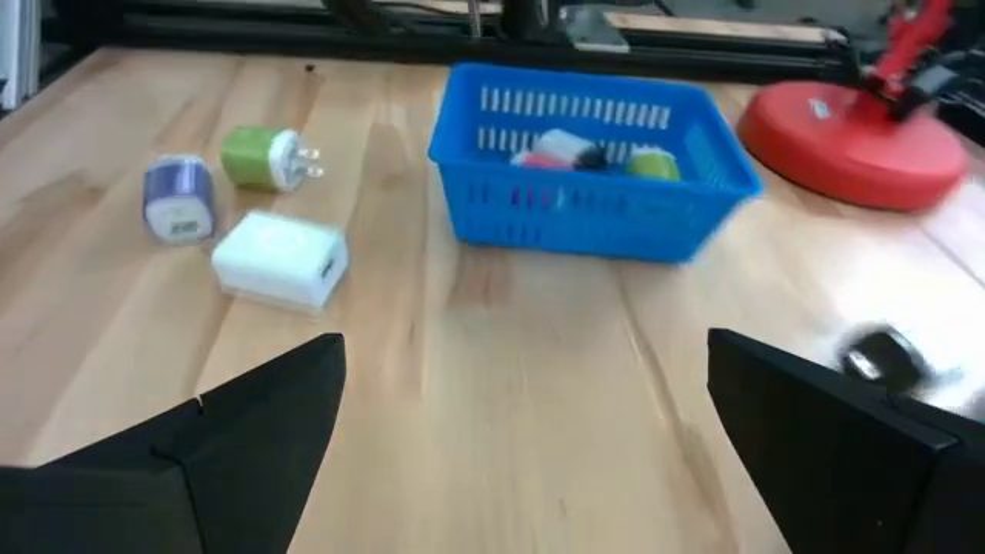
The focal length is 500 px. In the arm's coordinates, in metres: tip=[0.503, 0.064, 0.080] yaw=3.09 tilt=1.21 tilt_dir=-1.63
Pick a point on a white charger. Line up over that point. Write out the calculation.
White charger: pixel (282, 254)
Where the gripper would land: (513, 525)
Error right in the image ≈ -0.100 m
Error up in the image ≈ 0.101 m
Image right, in the arm's axes = (cos(yaw), sin(yaw)) = (cos(3.09), sin(3.09)) = (-0.999, 0.052)
Image up, in the arm's axes = (-sin(yaw), cos(yaw)) = (-0.052, -0.999)
Move = error right × image right + error up × image up = -0.100 × (-0.999, 0.052) + 0.101 × (-0.052, -0.999) = (0.095, -0.106) m
New position = tip + move = (0.503, 0.064) + (0.095, -0.106) = (0.598, -0.042) m
Distance to move = √(0.095² + (-0.106)²) = 0.142 m
Lined up before moving (within 0.02 m)? 0.142 ≥ 0.02, so no
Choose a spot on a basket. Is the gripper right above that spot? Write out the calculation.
Basket: pixel (617, 214)
Where the gripper would land: (513, 525)
Error right in the image ≈ 0.051 m
Error up in the image ≈ 0.128 m
Image right, in the arm's axes = (cos(yaw), sin(yaw)) = (cos(3.09), sin(3.09)) = (-0.999, 0.052)
Image up, in the arm's axes = (-sin(yaw), cos(yaw)) = (-0.052, -0.999)
Move = error right × image right + error up × image up = 0.051 × (-0.999, 0.052) + 0.128 × (-0.052, -0.999) = (-0.058, -0.125) m
New position = tip + move = (0.503, 0.064) + (-0.058, -0.125) = (0.445, -0.061) m
Distance to move = √((-0.058)² + (-0.125)²) = 0.138 m
Lined up (within 0.02 m)? 0.138 ≥ 0.02, so no
